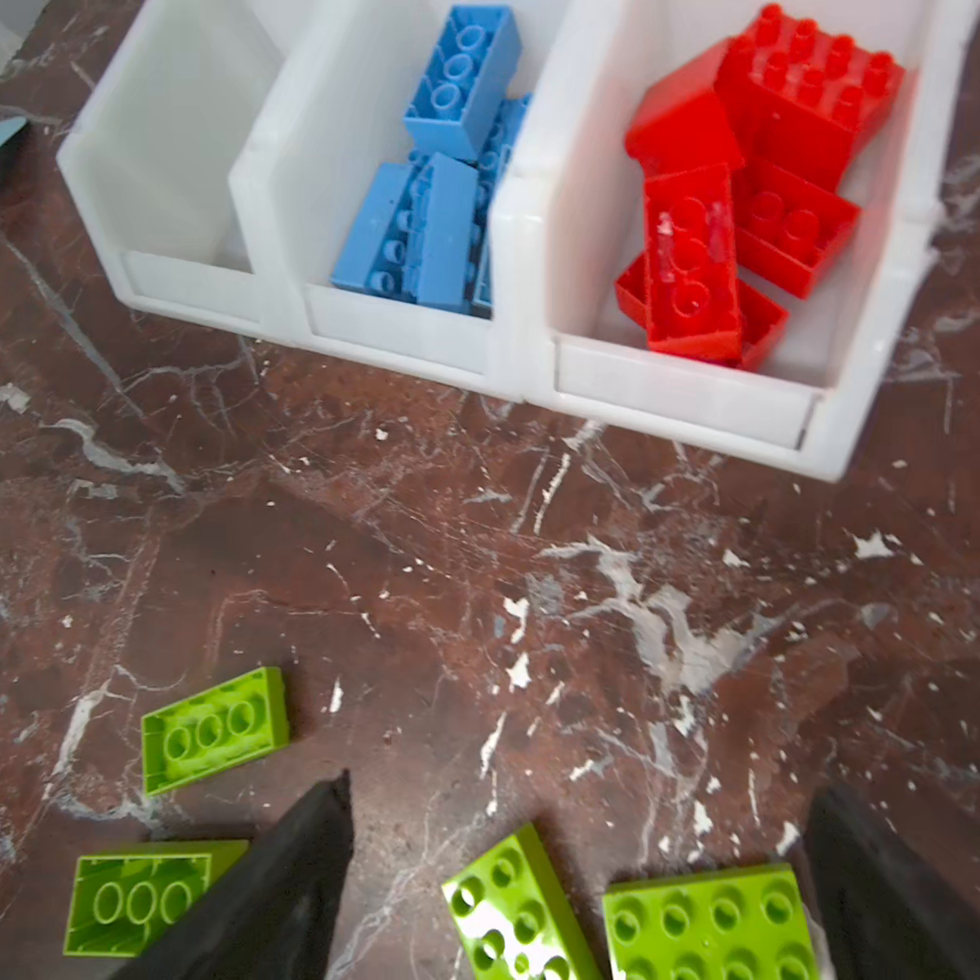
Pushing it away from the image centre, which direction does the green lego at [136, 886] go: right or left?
Left
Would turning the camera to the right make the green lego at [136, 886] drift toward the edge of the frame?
Yes
